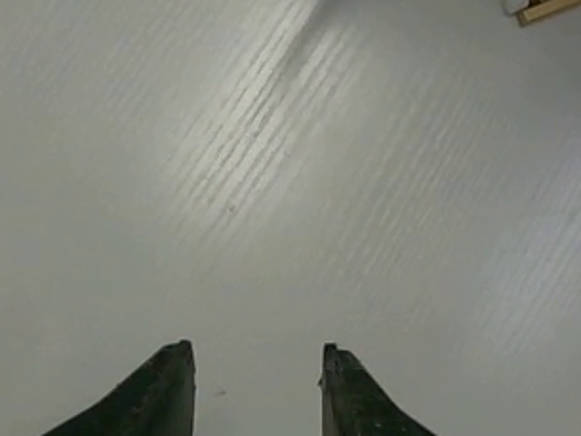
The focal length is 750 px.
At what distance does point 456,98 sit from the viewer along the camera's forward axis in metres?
0.313

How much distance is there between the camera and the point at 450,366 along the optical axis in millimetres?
302

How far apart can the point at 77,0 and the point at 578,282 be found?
0.233 m

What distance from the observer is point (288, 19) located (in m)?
0.305

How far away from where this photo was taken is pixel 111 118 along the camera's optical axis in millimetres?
290

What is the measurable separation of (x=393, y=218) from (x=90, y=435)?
0.221 meters

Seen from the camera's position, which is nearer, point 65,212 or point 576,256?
point 65,212

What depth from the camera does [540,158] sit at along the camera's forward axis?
316 mm

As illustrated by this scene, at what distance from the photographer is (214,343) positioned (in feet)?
0.945

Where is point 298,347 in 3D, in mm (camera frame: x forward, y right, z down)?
(293, 3, 51)

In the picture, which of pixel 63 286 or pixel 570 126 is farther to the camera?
pixel 570 126

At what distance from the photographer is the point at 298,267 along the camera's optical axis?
0.296 m

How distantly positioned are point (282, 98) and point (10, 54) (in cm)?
10.5

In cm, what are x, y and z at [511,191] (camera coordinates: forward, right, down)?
(31.3, 9.2, -1.1)

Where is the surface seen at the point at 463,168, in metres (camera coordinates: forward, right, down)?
(0.311, 0.072, -0.020)

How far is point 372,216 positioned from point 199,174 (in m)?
0.071

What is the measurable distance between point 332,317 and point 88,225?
0.101 metres

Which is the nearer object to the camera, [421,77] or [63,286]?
[63,286]

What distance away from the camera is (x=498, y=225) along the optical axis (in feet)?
1.019

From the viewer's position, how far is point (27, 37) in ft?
0.945

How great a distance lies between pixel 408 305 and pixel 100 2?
170 mm
